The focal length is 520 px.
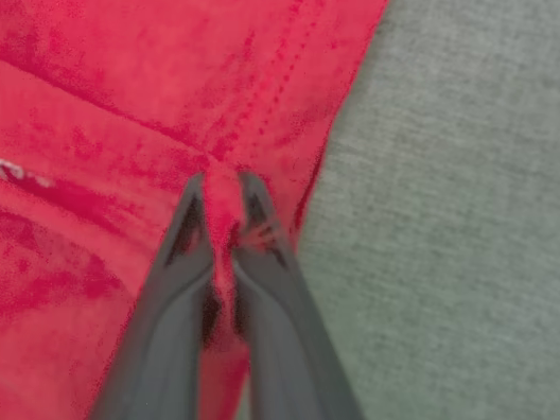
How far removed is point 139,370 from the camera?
2.53 inches

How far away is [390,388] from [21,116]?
10.4 cm

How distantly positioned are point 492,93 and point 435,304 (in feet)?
0.163

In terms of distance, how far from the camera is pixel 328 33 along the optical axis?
0.116 meters

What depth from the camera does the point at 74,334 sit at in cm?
11.9

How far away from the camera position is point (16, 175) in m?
0.115

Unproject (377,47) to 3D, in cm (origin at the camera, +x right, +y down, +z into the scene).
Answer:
(2.3, -3.8, 12.1)

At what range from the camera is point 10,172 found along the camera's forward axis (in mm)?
115

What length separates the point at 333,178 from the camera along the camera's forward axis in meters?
0.121

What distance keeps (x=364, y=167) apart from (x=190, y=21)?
0.173 ft

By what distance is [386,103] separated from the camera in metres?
0.121

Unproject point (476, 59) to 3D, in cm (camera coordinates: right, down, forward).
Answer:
(4.5, -3.5, 12.2)

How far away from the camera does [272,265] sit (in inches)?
3.15

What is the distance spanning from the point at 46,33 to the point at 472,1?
4.00 inches

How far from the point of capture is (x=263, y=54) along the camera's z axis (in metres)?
0.115

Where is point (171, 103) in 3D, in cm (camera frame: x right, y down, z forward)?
(-2.5, -2.5, 11.6)

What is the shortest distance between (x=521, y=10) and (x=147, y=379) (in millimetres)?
115

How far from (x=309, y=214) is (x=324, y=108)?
25 millimetres
